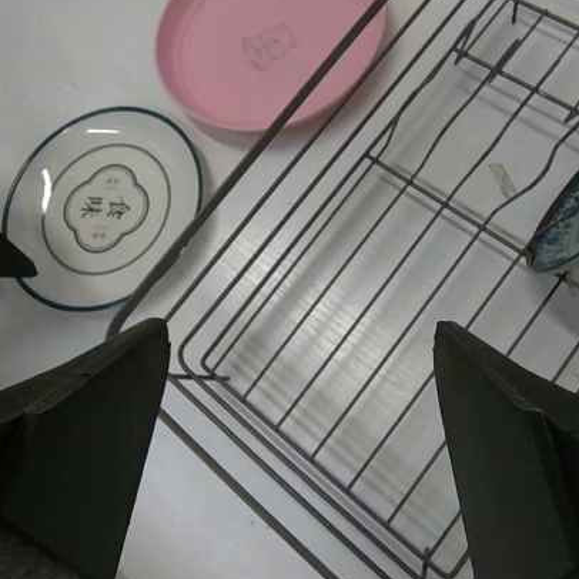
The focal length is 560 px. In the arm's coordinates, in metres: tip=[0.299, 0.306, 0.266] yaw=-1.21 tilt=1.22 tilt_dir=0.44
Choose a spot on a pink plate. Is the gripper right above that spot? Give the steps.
Pink plate: pixel (255, 19)
Spot straight below the gripper: (391, 411)
Error right in the image ≈ -0.105 m
Error up in the image ≈ 0.334 m
Image right, in the arm's axes = (cos(yaw), sin(yaw)) = (cos(-1.21), sin(-1.21)) = (0.353, -0.936)
Image up, in the arm's axes = (-sin(yaw), cos(yaw)) = (0.936, 0.353)
Move = error right · image right + error up · image up = -0.105 · (0.353, -0.936) + 0.334 · (0.936, 0.353) = (0.276, 0.216) m
Target = tip + move = (0.299, 0.306) + (0.276, 0.216) = (0.575, 0.522) m
Length of the move = √(0.276² + 0.216²) = 0.350 m
Lined up (within 0.02 m)? 0.350 ≥ 0.02, so no
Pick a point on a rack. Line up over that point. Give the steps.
Rack: pixel (391, 228)
Spot straight below the gripper: (391, 411)
Error right in the image ≈ 0.004 m
Error up in the image ≈ 0.130 m
Image right, in the arm's axes = (cos(yaw), sin(yaw)) = (cos(-1.21), sin(-1.21)) = (0.353, -0.936)
Image up, in the arm's axes = (-sin(yaw), cos(yaw)) = (0.936, 0.353)
Move = error right · image right + error up · image up = 0.004 · (0.353, -0.936) + 0.130 · (0.936, 0.353) = (0.123, 0.042) m
Target = tip + move = (0.299, 0.306) + (0.123, 0.042) = (0.422, 0.348) m
Length of the move = √(0.123² + 0.042²) = 0.130 m
Lined up already (within 0.02 m)? 0.130 ≥ 0.02, so no
